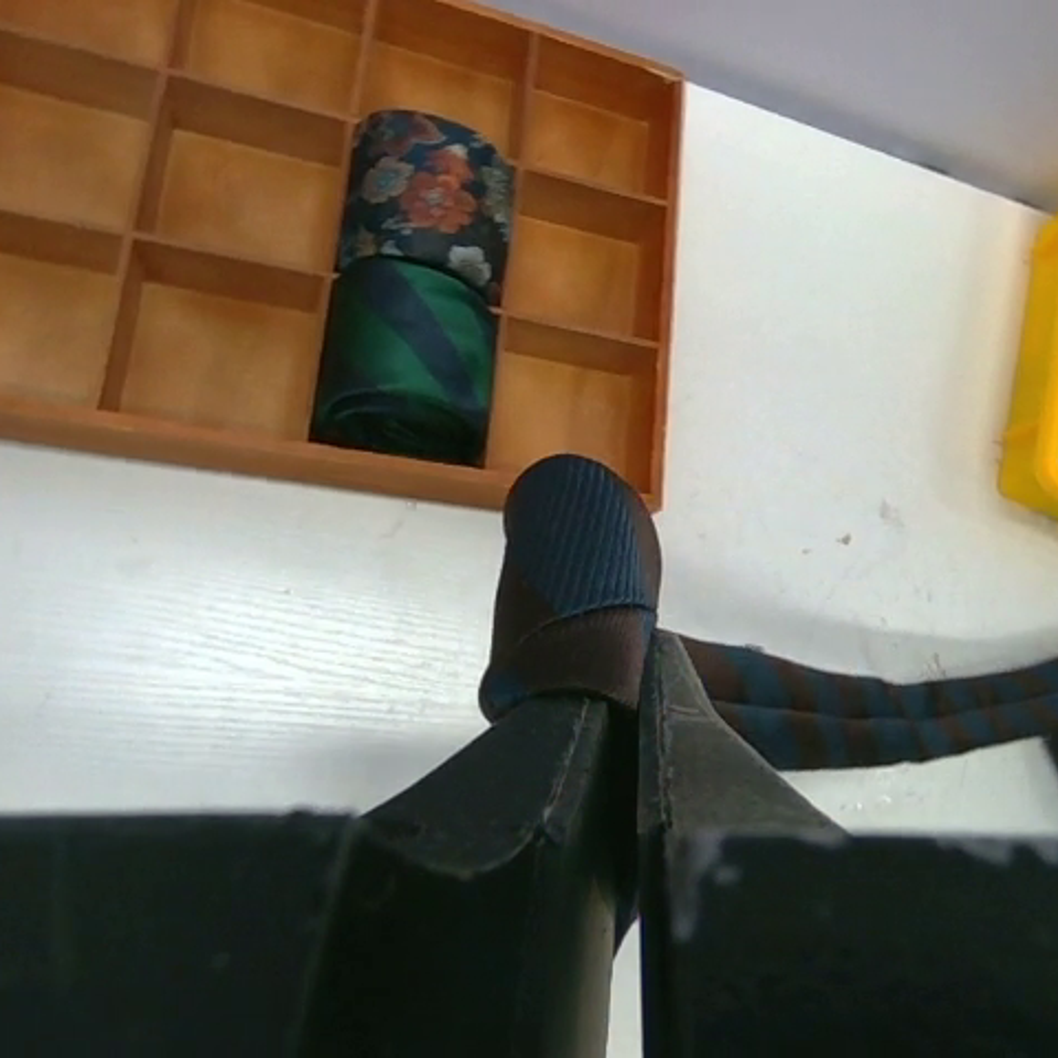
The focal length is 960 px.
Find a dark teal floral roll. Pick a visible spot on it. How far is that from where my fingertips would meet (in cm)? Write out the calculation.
Where the fingertips would meet: at (634, 649), depth ~ 14.9 cm
Dark teal floral roll: at (428, 186), depth ~ 42.6 cm
Forward = object depth - fingertip depth = 42.6 - 14.9 = 27.7 cm
Right of the fingertips ~ -10.2 cm
Down from the fingertips ~ -17.6 cm
Straight-line distance = sqrt(forward**2 + right**2 + down**2) = sqrt(27.7**2 + (-10.2)**2 + (-17.6)**2) = 34.4 cm
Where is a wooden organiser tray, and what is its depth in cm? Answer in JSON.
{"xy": [91, 296], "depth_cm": 43.6}
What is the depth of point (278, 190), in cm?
47.9
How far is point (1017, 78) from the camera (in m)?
0.593
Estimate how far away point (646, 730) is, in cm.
9.9
